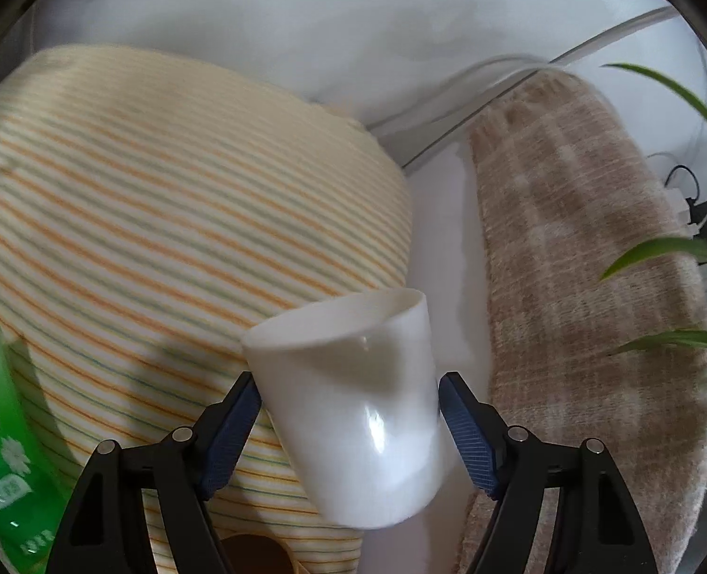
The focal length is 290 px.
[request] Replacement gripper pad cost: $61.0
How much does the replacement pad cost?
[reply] The replacement gripper pad costs $61.0.
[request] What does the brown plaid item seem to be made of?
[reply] It seems to be made of woven fabric.
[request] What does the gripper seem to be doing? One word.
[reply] Grasping
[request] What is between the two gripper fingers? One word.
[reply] Cup
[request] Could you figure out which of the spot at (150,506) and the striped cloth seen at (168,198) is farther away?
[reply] striped cloth seen at (168,198)
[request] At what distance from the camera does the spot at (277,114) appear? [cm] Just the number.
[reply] 20.4
